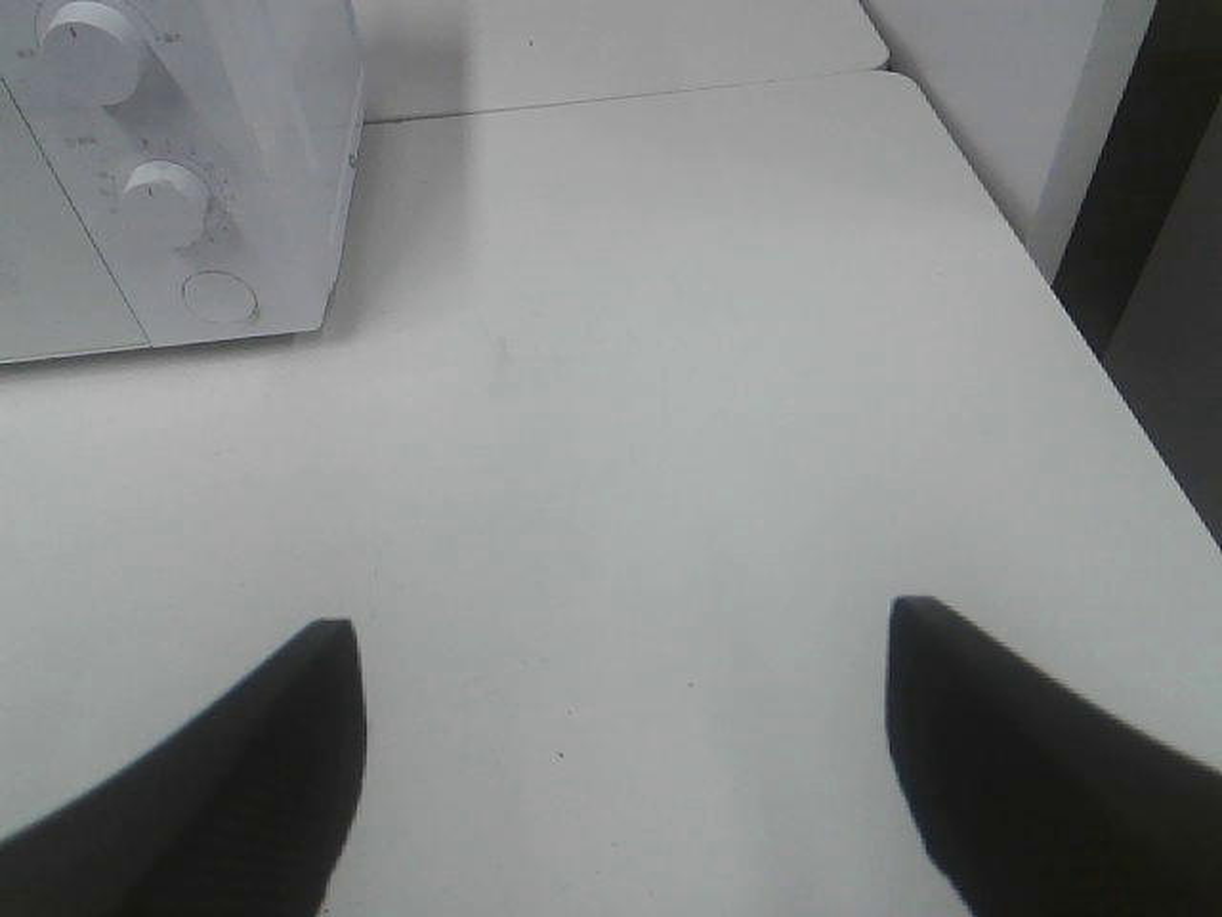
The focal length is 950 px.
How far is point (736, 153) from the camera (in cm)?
65.9
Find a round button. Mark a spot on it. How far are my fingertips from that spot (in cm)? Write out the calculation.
Where the fingertips would meet: at (651, 743), depth ≈ 11.6 cm
Round button: at (163, 209), depth ≈ 44.6 cm
Forward = object depth − fingertip depth = 44.6 − 11.6 = 33.0 cm
Right of the fingertips ≈ -21.2 cm
Down from the fingertips ≈ -13.7 cm
Distance = √(forward² + right² + down²) = √(33.0² + (-21.2)² + (-13.7)²) = 41.5 cm
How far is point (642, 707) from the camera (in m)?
0.39
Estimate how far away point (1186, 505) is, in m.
0.44
